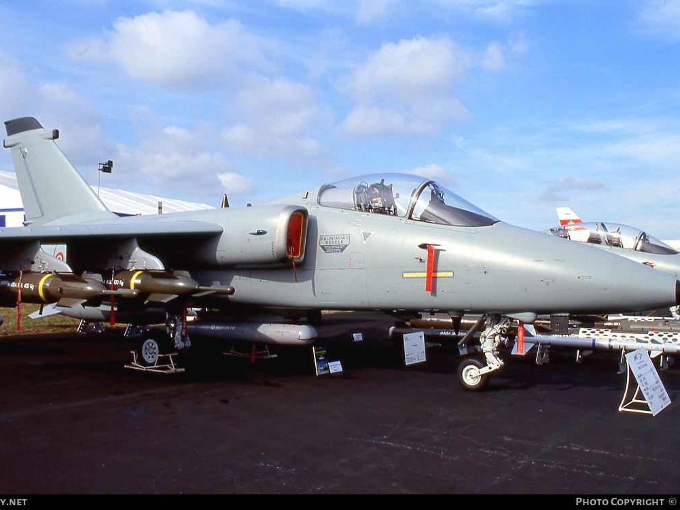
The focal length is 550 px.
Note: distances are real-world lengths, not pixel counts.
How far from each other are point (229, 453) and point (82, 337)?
32.2 ft

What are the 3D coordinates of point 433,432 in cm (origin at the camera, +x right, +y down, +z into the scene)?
(91, 173, 531)

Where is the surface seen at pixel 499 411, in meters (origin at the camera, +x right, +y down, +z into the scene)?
(1.81, 1.78, 6.16)

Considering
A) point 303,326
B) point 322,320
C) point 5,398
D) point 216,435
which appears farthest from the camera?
point 322,320

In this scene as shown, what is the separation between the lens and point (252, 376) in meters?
8.29

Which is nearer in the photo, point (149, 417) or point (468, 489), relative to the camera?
point (468, 489)

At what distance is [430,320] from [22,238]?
788cm

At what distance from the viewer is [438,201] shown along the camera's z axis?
732 centimetres

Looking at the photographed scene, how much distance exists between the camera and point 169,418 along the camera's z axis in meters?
5.72

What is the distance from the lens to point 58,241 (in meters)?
8.14

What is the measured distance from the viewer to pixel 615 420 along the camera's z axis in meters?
5.83

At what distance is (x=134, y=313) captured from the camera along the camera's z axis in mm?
10295

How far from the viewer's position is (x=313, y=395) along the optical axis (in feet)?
22.8

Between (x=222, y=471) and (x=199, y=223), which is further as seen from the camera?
(x=199, y=223)

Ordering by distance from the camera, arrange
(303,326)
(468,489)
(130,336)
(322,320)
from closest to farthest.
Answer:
(468,489) < (303,326) < (130,336) < (322,320)

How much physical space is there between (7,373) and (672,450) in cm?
850

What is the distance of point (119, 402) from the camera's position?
254 inches

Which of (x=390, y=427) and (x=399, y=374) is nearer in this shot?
(x=390, y=427)

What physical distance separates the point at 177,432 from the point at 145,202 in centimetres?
4362

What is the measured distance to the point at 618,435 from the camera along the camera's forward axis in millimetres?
5241

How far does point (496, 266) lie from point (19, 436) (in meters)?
5.34

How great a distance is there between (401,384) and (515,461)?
344 centimetres

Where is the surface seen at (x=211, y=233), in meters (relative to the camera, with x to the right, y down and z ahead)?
(-1.91, -0.31, 8.20)
